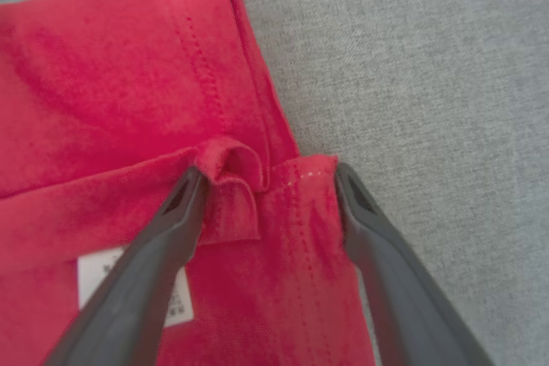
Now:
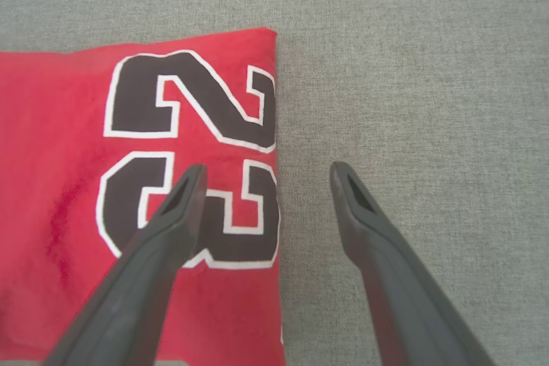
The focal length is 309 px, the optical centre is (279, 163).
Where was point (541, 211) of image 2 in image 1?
[386, 166]
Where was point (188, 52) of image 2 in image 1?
moved
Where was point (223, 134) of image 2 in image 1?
moved
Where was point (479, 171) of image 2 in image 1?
[296, 123]
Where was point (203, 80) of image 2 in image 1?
moved
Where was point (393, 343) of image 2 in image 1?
on the gripper
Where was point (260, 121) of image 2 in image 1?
moved
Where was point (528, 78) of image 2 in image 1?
out of view
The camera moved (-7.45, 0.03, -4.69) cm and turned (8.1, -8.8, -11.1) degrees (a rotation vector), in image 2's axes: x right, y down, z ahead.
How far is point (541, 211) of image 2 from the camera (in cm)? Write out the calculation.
Same point in image 1: (386, 166)
Lens distortion: too large to triangulate
Depth ≈ 14.1 cm
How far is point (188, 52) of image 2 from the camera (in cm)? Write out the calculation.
Same point in image 1: it moved, so can't triangulate
Depth ≈ 14.6 cm
